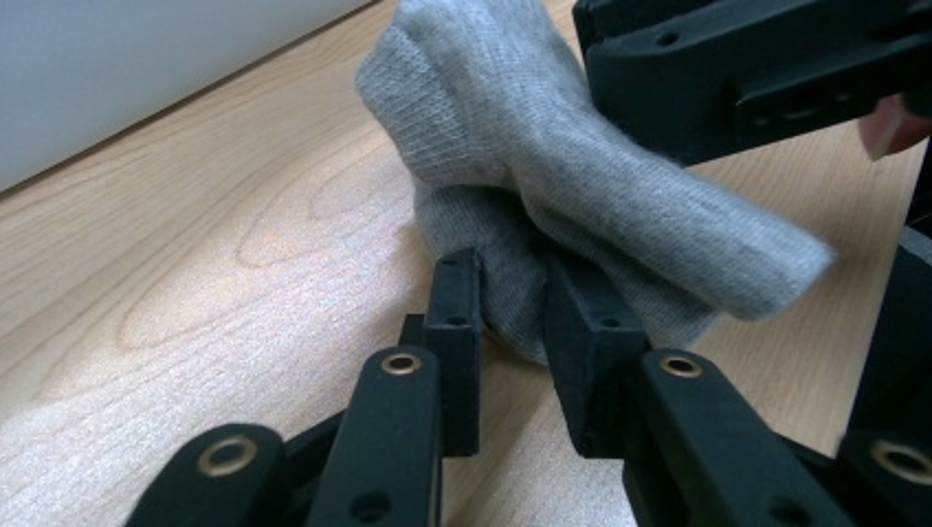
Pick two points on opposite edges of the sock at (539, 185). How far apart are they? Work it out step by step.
True span ≈ 7.6 cm
Opposite edges: (376, 46), (707, 328)
Span in pixels = √((707 − 376)² + (328 − 46)²) = 435 px
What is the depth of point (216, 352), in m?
0.102
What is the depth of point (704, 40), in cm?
6.2
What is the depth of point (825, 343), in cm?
13.4
